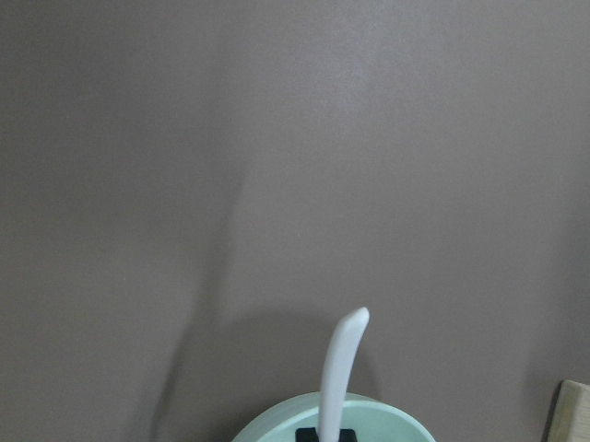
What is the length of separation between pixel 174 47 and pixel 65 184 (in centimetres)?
8.9

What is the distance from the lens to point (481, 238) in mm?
295

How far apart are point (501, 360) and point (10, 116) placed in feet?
1.09

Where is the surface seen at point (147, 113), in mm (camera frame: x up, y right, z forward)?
(57, -76, 221)

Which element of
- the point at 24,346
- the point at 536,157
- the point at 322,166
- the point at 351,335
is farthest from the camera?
the point at 536,157

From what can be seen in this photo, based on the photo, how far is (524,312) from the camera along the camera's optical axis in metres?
0.31

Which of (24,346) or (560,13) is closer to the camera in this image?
(24,346)

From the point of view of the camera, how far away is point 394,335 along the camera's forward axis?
0.27 meters

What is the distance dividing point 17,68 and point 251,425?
0.675 feet

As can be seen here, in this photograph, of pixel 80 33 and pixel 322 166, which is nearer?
pixel 80 33

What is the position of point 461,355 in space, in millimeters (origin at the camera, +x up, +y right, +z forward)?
(-90, 113, 292)

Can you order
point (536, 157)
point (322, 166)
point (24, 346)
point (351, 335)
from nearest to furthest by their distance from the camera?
point (351, 335), point (24, 346), point (322, 166), point (536, 157)

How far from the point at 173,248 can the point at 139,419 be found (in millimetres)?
91

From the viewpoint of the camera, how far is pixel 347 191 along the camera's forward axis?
260mm

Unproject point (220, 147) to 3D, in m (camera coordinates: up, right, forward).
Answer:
(0.041, -0.041, 0.234)

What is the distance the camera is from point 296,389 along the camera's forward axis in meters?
0.25

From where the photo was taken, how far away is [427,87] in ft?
0.91

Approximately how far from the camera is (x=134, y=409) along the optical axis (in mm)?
223

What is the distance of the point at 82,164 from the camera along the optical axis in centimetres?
21.2

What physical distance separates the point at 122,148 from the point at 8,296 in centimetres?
8.9

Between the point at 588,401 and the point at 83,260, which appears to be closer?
the point at 83,260

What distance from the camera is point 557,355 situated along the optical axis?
322mm

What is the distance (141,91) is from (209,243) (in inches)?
3.39
